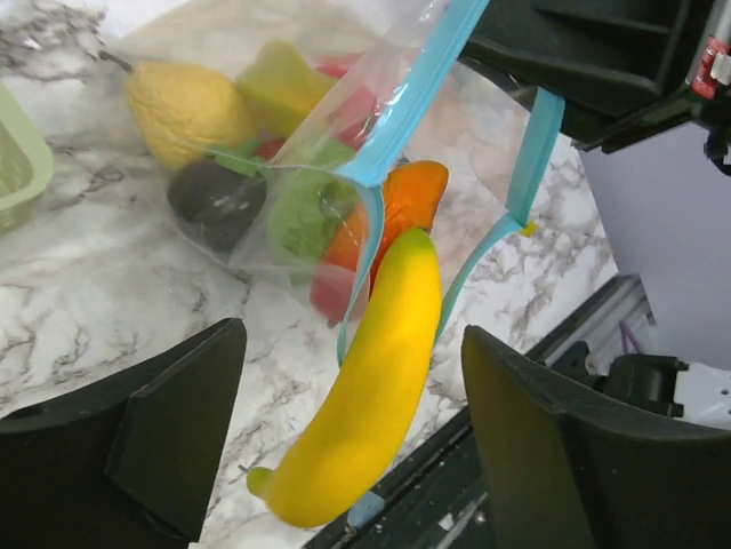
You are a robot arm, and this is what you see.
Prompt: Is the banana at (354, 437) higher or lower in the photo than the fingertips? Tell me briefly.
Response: In the photo, the banana at (354, 437) appears lower than the fingertips.

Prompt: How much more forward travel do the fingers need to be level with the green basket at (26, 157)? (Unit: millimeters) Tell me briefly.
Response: The approach-axis offset between the TCP and the green basket at (26, 157) is 96 mm.

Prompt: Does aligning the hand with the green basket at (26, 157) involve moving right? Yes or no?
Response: no

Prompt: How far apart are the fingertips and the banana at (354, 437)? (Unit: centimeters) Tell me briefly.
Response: Measured at the fingertips, my distance to the banana at (354, 437) is 5.7 cm.

